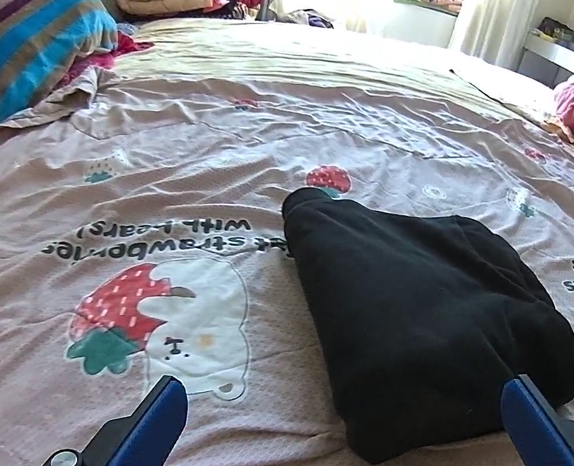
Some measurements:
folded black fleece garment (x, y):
x=425, y=309
